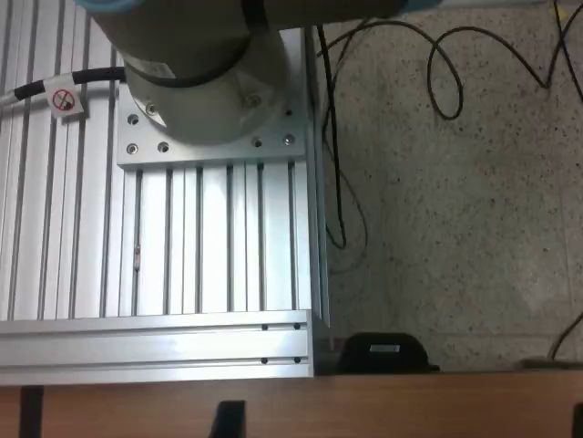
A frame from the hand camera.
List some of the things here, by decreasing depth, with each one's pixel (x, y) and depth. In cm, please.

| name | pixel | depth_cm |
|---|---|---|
| black cable | [552, 353] | 125.8 |
| black plastic object | [363, 353] | 84.7 |
| black cable | [36, 88] | 56.7 |

